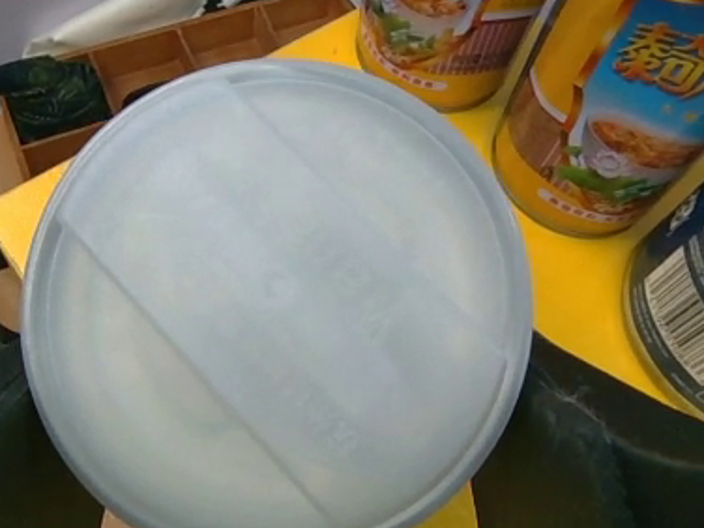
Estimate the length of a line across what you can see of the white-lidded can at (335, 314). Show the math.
True size ~ 6.7 cm
Edges: (23, 314), (530, 314)
Size in pixels = 530 - 23 = 507 px
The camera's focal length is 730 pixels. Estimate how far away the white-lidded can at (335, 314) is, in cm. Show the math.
Distance from the camera = focal length * true size / size in pixels = 730 * 6.7 / 507 = 9.6 cm
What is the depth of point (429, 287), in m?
0.098
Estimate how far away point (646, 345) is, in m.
0.238
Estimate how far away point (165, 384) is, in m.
0.093
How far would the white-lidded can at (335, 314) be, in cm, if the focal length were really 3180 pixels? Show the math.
Distance from the camera = focal length * true size / size in pixels = 3180 * 6.7 / 507 = 42.0 cm
